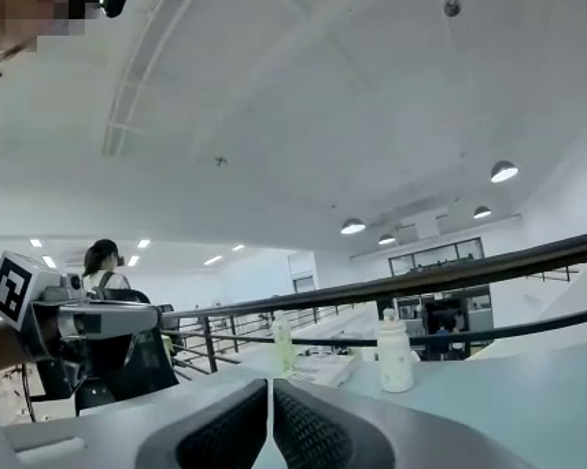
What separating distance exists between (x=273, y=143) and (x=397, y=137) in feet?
8.06

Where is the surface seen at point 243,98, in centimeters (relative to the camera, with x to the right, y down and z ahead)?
(-63.7, -192.0, 265.3)

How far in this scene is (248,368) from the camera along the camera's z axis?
0.71 m

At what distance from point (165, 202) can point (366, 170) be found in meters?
4.29

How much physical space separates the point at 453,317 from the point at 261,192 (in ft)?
26.29

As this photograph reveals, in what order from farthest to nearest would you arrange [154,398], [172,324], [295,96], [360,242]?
1. [360,242]
2. [295,96]
3. [172,324]
4. [154,398]

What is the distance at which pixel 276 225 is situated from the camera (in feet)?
16.16

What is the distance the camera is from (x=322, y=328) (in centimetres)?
511.2

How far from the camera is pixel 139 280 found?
218.41 inches

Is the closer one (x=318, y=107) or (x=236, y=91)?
(x=236, y=91)

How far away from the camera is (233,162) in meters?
3.75

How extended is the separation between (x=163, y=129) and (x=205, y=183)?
3.996ft

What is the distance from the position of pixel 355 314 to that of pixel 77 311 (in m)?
7.96

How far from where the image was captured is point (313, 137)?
367.9 cm

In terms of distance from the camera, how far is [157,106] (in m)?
2.24

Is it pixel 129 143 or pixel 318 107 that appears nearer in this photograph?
pixel 129 143

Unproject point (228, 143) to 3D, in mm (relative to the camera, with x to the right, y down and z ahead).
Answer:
(-1048, -1558, 3310)

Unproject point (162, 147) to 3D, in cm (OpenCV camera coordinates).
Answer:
(-200.9, -146.3, 286.0)

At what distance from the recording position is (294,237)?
17.681 ft

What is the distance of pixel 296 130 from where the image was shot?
11.331ft

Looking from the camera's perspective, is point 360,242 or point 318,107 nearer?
point 318,107

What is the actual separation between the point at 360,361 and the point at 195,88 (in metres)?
3.20

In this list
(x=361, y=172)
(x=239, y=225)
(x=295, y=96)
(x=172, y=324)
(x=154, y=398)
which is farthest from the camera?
(x=361, y=172)
